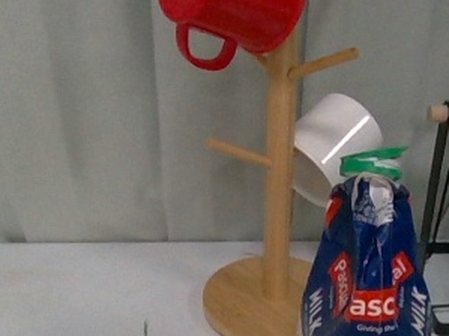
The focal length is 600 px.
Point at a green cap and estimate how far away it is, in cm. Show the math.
Location: (382, 162)
Edge pixels: (342, 158), (400, 164)
Size in the image = sqrt((400 - 342)^2 + (164 - 158)^2) = 58 px
Real size: about 2.8 cm
Distance from the camera = focal length * real size / size in the image = 600 * 2.8 / 58 = 29.0 cm
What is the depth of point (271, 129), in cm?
44.1
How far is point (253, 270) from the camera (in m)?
0.555
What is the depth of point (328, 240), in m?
0.314
